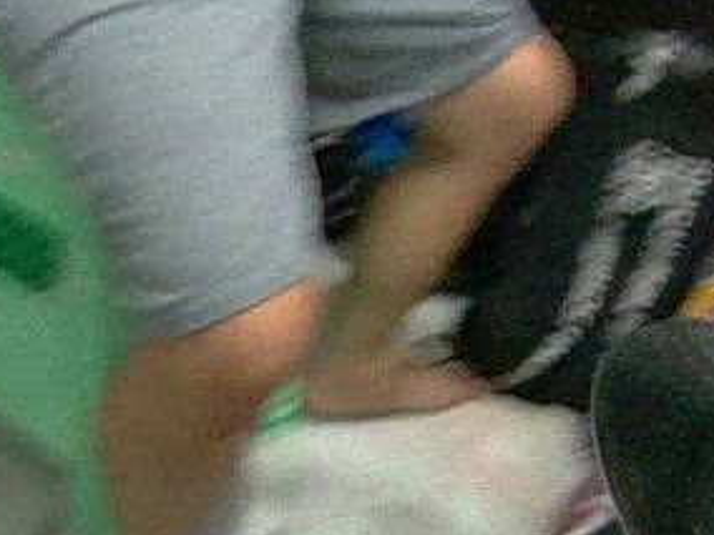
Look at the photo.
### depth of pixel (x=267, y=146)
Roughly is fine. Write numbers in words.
Seventy-one centimetres

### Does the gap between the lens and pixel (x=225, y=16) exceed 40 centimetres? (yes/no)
Yes

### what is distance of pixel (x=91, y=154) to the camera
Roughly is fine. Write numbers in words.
Sixty-eight centimetres

